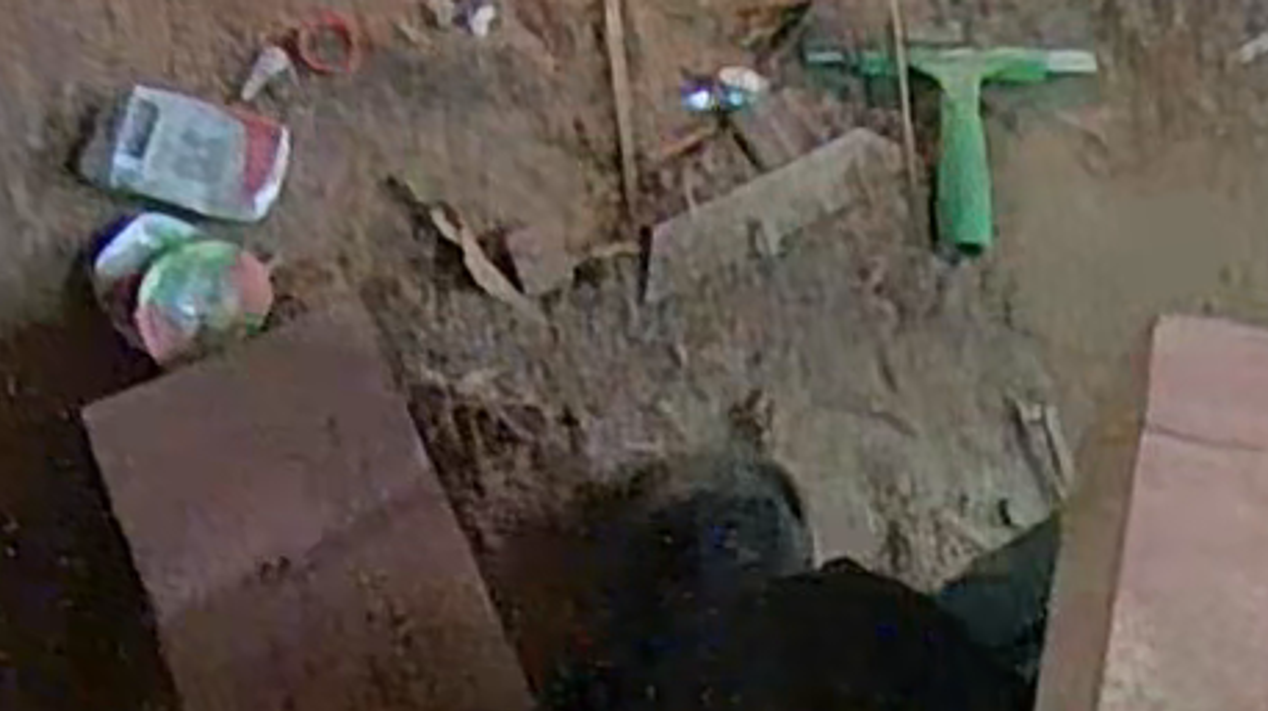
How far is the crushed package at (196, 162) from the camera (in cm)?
91.4
